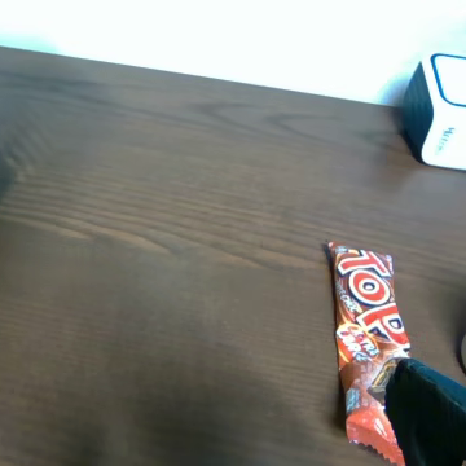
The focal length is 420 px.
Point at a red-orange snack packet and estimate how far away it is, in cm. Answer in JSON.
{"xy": [370, 337], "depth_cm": 26.9}
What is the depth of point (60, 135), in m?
0.43
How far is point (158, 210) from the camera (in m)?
0.36
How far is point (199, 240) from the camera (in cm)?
33.8
